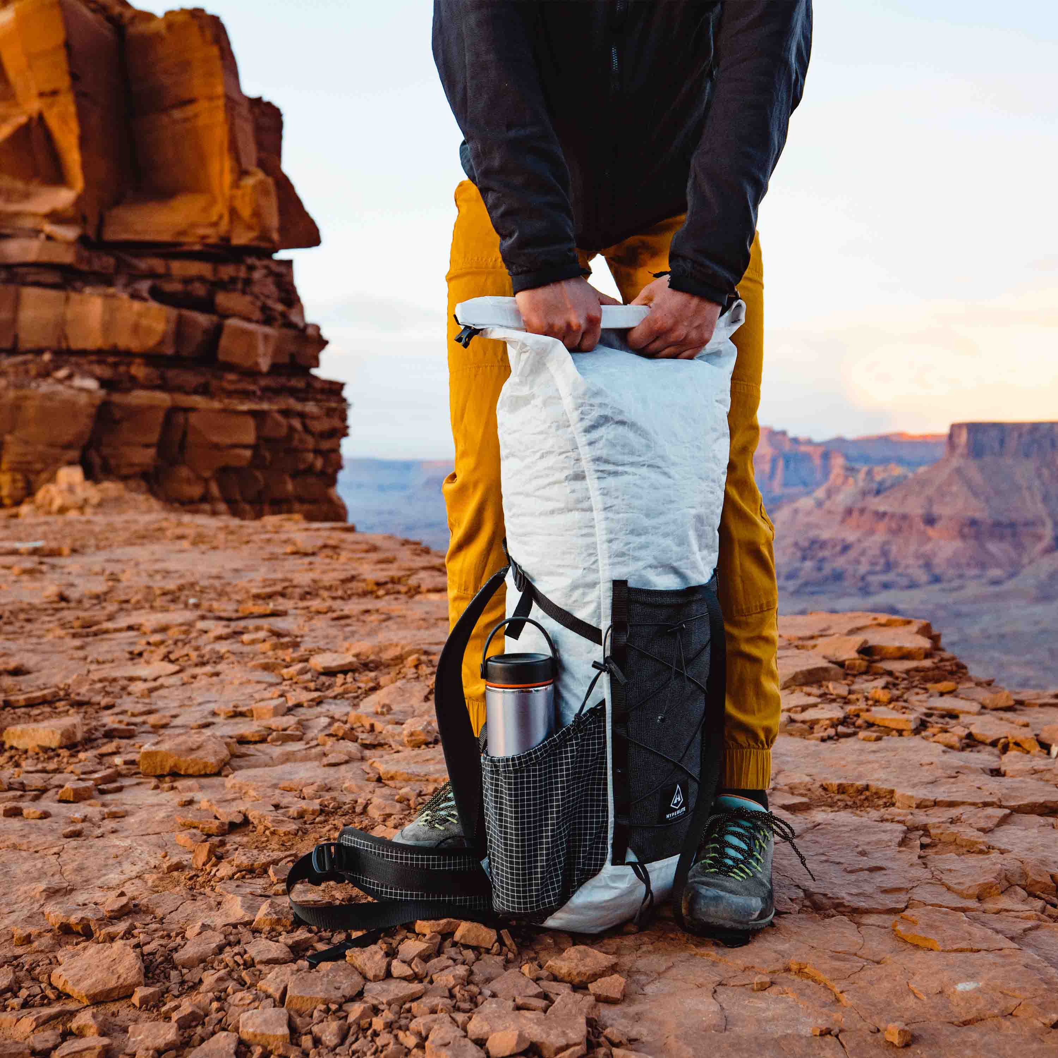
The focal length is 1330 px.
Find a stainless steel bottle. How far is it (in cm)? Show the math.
Position in the image: (518, 696)
Opposite edges: (513, 755), (522, 618)
Span in pixels = √((522 - 513)² + (755 - 618)²) = 137 px
True span ≈ 15.0 cm
Depth = focal length · true span / span in pixels = 1330 · 15.0 / 137 = 145.6 cm
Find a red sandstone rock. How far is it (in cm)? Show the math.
Position in the image: (184, 755)
Opposite edges: (140, 759), (229, 752)
Span in pixels = √((229 - 140)² + (759 - 752)²) = 89 px
True span ≈ 13.5 cm
Depth = focal length · true span / span in pixels = 1330 · 13.5 / 89 = 201.7 cm
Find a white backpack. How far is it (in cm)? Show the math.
Position in the image: (605, 631)
Opposite edges: (521, 916), (642, 308)
Span in pixels = √((642 - 521)² + (916 - 308)²) = 620 px
True span ≈ 69.2 cm
Depth = focal length · true span / span in pixels = 1330 · 69.2 / 620 = 148.4 cm
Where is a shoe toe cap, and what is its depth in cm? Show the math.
Position in the image: (725, 907)
Opposite edges: (683, 901), (770, 913)
Span in pixels = √((770 - 683)² + (913 - 901)²) = 88 px
True span ≈ 9.6 cm
Depth = focal length · true span / span in pixels = 1330 · 9.6 / 88 = 145.1 cm
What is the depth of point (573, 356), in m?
1.506
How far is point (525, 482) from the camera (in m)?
1.516
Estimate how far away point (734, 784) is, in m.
1.671
